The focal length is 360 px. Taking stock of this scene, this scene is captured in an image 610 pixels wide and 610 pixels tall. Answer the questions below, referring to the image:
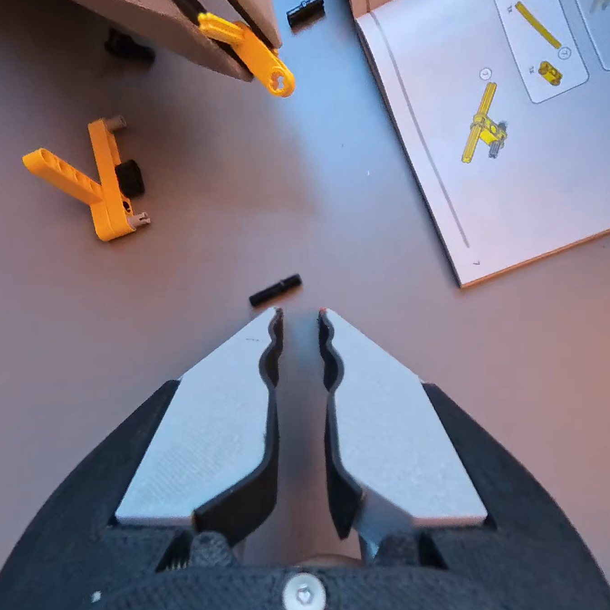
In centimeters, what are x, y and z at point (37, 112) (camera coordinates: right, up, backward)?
(-13.4, 9.4, -19.5)

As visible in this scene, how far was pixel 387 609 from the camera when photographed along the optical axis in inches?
1.73

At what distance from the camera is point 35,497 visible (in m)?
0.167

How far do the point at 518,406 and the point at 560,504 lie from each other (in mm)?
39

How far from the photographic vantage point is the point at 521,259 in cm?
14.4

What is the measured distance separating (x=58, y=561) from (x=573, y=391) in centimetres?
16.4

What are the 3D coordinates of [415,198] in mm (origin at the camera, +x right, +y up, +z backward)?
(46, 43, -157)

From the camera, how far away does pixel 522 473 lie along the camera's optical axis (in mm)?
68

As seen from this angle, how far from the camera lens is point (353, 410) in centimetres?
8.5

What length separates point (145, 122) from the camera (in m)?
0.183

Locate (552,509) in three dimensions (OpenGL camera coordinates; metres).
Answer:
(0.044, -0.037, -0.061)

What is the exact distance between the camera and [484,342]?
0.472ft

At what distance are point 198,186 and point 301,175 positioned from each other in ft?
0.158

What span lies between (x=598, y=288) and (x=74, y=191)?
0.214 m

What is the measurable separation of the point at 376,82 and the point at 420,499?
16.6 centimetres

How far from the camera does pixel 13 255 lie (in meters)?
0.187

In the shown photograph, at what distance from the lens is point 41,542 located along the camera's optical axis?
2.17 inches
